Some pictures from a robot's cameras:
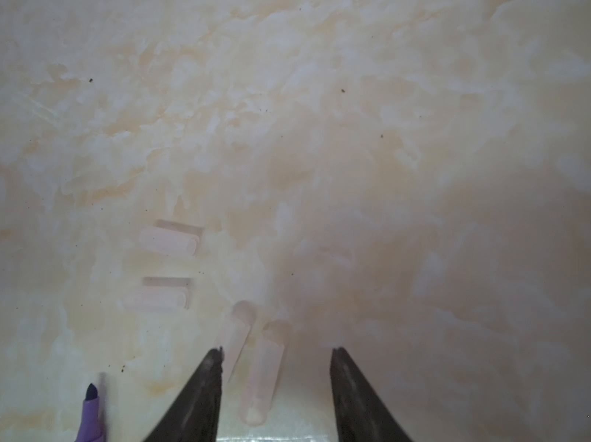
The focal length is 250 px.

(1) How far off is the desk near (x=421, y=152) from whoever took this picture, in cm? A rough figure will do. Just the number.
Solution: 15
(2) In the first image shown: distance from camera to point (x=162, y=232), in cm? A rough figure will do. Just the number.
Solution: 16
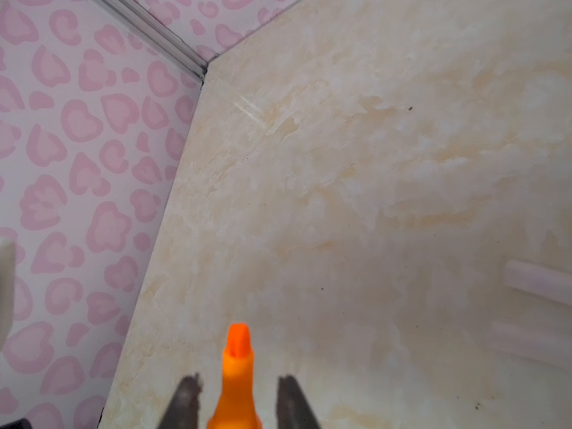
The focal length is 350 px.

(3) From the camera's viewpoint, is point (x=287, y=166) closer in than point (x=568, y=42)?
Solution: No.
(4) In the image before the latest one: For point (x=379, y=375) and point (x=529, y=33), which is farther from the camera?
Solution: point (x=529, y=33)
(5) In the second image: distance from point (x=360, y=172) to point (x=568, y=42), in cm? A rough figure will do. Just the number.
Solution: 16
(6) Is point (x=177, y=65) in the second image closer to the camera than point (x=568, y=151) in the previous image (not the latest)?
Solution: No.
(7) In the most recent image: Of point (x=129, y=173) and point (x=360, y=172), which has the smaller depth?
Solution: point (x=360, y=172)
